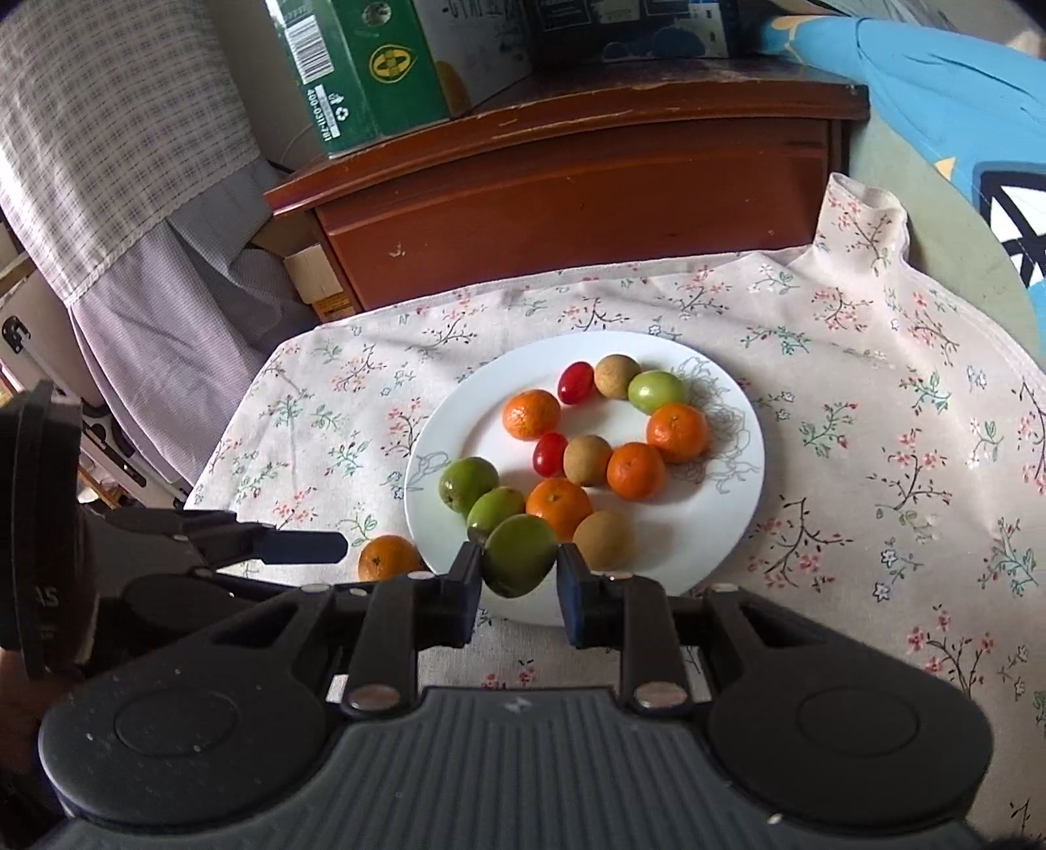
(1) need width of the orange located at 637,473
[1] 3.0 cm [2] 1.6 cm [3] 0.9 cm
Solution: [1]
(2) Checking: how far is the orange located at 637,473 from the white plate located at 695,520?
[1] 3.8 cm [2] 0.5 cm [3] 1.9 cm [4] 0.9 cm
Solution: [1]
